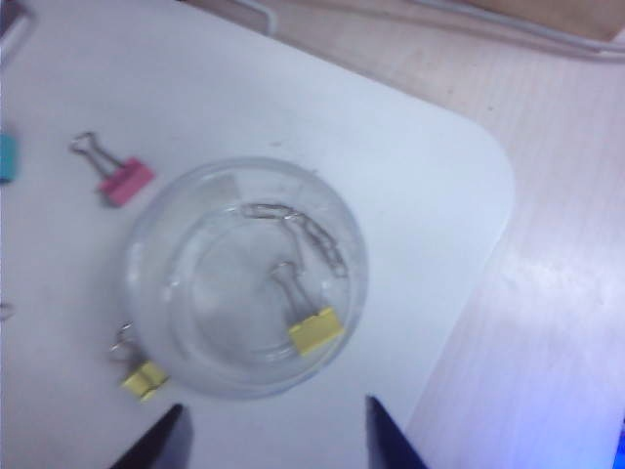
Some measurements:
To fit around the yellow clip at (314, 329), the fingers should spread 15mm.
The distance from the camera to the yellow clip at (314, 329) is 230mm.
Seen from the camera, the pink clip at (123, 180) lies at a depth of 241mm.
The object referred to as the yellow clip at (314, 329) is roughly 27mm long.
